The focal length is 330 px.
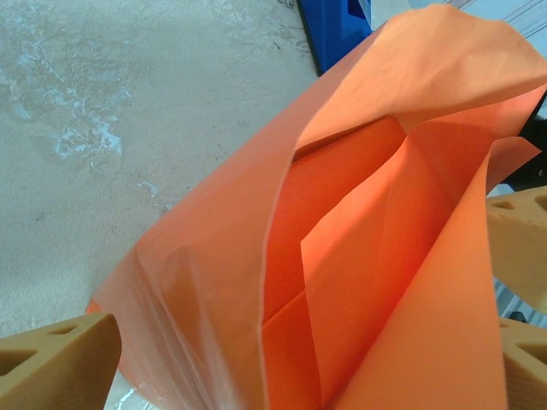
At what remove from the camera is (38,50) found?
0.750 ft

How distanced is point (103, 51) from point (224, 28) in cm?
12.5

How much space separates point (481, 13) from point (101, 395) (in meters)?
0.746

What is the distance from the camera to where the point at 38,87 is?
222mm

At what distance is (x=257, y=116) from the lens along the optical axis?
0.320 m

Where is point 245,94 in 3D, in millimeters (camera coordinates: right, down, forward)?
(-23, -104, 320)

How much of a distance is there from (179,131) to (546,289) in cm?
24.6

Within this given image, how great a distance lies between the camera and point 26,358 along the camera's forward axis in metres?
0.071

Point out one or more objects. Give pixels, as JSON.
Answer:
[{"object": "paper", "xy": [359, 256]}]

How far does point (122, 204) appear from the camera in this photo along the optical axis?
9.08 inches

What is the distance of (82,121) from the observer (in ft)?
0.759

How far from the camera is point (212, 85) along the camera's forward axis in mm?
302

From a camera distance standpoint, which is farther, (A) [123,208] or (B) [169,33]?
(B) [169,33]

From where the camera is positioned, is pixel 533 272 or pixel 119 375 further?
pixel 119 375

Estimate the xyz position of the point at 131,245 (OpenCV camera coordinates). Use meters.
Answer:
(-0.095, 0.029, 0.226)

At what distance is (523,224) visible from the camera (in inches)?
4.17

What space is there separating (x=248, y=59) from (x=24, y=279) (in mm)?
267

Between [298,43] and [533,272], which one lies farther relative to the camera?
[298,43]
